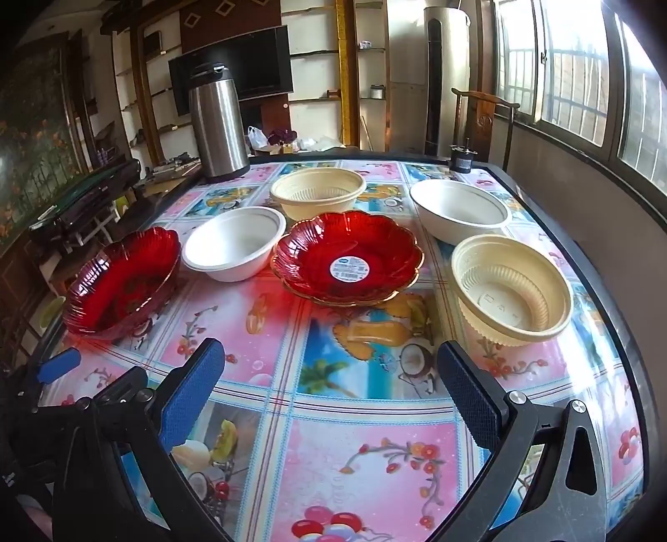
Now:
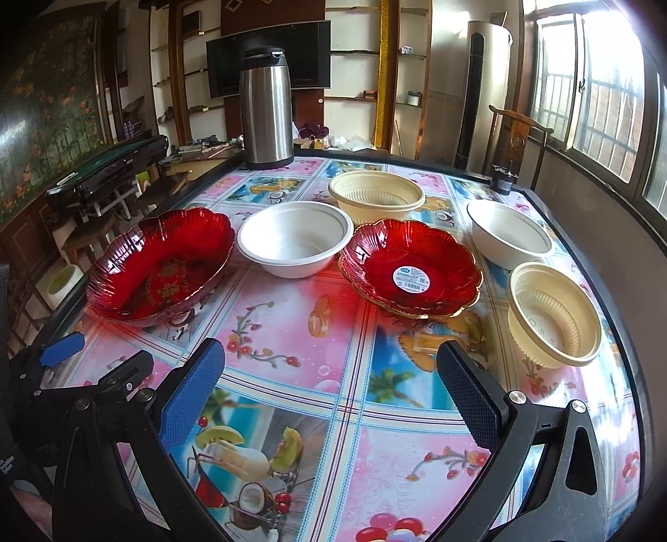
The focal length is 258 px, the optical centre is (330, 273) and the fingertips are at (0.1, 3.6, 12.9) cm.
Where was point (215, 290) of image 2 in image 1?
[169, 301]
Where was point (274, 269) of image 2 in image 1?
[215, 275]
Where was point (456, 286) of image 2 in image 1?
[395, 270]
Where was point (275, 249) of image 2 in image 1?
[220, 257]
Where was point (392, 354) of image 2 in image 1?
[325, 345]
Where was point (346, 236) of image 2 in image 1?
[277, 234]
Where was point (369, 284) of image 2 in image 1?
[301, 278]
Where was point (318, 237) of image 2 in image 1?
[258, 240]
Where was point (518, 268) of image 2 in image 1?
[464, 243]
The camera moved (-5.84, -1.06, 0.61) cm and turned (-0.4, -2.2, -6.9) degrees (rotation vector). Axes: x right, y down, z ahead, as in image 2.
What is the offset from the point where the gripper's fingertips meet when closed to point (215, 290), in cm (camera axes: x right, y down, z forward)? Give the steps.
Same point in image 1: (169, 301)
Lens distortion: too large to triangulate
Depth: about 27.1 cm
Right of the camera: about -13.1 cm
Down from the camera: about 2.0 cm
From the fingertips = (right, down, depth) - fingertips = (-13.1, 2.0, 27.1) - (0.1, 3.6, 12.9) = (-13.2, -1.6, 14.2) cm
If I closed now, would that point be between the fingertips? no
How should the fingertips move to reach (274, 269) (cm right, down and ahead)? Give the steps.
Same point in image 1: (215, 275)
Lens distortion: too large to triangulate
Depth: about 26.1 cm
Right of the camera = (x - centre x) * depth / focal length = (274 - 330) * 26.1 / 258 = -5.7 cm
Down from the camera = (y - centre y) * depth / focal length = (269 - 273) * 26.1 / 258 = -0.4 cm
From the fingertips = (right, down, depth) - fingertips = (-5.7, -0.4, 26.1) - (0.1, 3.6, 12.9) = (-5.8, -4.0, 13.2) cm
If I closed now, would that point be between the fingertips? no
